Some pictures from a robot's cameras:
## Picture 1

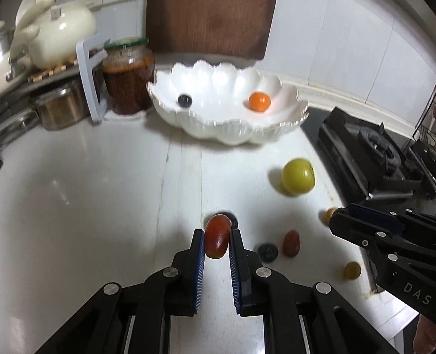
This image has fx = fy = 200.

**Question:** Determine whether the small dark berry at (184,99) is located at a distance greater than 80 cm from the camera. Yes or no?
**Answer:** No.

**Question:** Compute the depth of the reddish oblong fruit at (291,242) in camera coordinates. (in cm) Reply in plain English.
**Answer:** Looks like 19.0 cm.

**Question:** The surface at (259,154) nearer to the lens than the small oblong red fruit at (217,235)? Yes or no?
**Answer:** No.

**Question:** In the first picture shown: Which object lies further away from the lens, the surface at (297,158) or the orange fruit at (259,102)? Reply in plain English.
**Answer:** I'd go with the orange fruit at (259,102).

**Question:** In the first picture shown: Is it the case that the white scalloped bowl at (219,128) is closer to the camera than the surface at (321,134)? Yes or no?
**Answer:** Yes.

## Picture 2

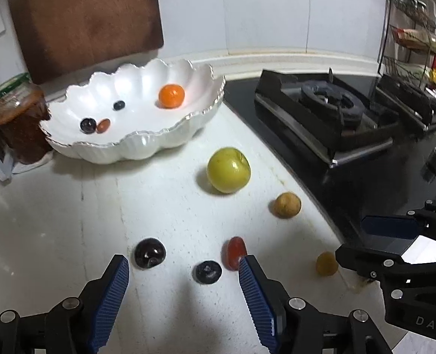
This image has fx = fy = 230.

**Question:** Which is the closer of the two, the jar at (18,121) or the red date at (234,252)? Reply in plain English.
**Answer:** The red date is in front.

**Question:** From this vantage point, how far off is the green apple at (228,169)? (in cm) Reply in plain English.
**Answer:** It's 23.1 cm away.

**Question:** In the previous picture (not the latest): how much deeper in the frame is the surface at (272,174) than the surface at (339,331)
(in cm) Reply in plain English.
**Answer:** Estimated 23.8 cm.

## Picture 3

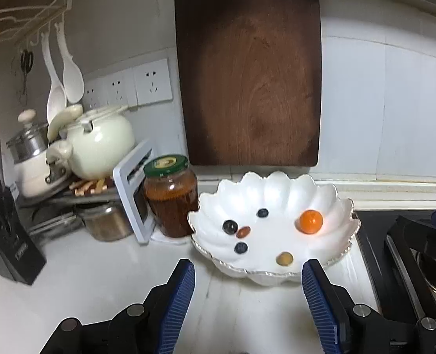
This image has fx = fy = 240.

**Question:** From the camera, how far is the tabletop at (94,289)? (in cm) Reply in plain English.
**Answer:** I'd estimate 36.0 cm.

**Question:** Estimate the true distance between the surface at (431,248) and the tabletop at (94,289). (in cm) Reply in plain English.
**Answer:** About 46.8 cm, straight-line.

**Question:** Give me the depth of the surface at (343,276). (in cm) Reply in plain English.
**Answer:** Close to 31.5 cm.

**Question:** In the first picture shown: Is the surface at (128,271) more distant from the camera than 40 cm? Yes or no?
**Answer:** No.

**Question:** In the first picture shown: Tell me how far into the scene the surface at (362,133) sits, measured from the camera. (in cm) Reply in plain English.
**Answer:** About 31.5 cm from the camera.

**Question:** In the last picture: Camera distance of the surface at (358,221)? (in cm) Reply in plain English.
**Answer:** Maybe 32.8 cm.

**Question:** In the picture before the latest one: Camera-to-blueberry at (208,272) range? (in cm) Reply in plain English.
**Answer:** That's 18.2 cm.

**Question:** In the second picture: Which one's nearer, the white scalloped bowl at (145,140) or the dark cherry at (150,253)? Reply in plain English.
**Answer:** It looks like the dark cherry is nearer.

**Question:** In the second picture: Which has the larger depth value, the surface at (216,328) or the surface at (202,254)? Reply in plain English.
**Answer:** The surface at (202,254) lies farther out.

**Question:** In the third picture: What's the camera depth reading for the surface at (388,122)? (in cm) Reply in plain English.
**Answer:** Around 41.1 cm.

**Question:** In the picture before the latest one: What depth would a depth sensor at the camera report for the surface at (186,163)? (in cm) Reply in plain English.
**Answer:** About 29.3 cm.

